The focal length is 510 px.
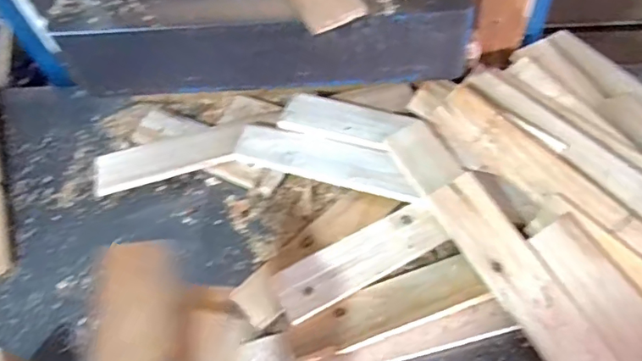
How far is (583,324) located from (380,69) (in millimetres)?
397

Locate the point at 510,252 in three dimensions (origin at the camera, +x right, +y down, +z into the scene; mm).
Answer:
(234, 89, 626)

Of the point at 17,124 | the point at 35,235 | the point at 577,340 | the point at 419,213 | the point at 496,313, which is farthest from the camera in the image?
the point at 17,124

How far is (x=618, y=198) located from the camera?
2.106 feet

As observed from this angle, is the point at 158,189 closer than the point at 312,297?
No

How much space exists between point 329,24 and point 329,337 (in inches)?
14.72

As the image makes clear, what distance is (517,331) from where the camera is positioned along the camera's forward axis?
63.9cm

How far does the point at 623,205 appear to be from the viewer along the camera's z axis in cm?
63.9

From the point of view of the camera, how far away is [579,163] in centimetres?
67.7

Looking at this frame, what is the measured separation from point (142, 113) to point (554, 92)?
0.675m

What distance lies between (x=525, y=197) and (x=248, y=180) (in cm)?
40.3

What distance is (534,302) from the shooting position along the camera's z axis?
0.606 metres

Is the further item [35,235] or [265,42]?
[35,235]

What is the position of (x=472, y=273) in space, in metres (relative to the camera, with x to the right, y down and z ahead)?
(0.198, 0.121, 0.669)

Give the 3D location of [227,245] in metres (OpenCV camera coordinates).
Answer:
(-0.134, 0.092, 0.756)

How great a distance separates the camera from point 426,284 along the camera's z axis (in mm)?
666

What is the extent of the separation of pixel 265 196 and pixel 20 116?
0.476 metres

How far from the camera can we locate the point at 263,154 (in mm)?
753

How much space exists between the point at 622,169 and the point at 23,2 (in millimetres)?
912

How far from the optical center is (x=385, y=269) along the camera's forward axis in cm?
68.1

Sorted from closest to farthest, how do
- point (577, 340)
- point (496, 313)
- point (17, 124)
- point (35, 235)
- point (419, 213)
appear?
point (577, 340) → point (496, 313) → point (419, 213) → point (35, 235) → point (17, 124)

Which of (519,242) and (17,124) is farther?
(17,124)

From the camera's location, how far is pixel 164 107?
35.21 inches
